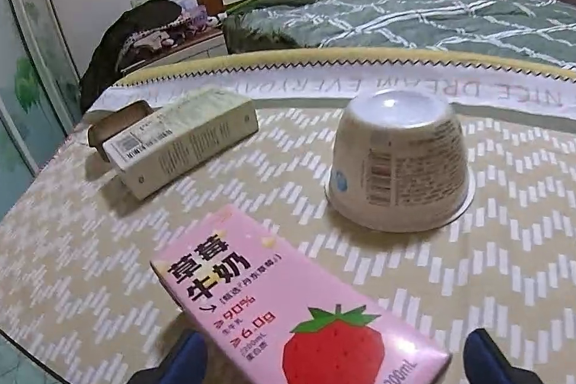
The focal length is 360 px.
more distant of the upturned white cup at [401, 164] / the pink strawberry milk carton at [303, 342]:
the upturned white cup
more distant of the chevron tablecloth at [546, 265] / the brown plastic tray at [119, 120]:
the brown plastic tray
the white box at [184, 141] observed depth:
9.8 inches
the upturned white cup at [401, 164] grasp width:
3.0 inches
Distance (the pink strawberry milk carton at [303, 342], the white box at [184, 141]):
7.9 inches
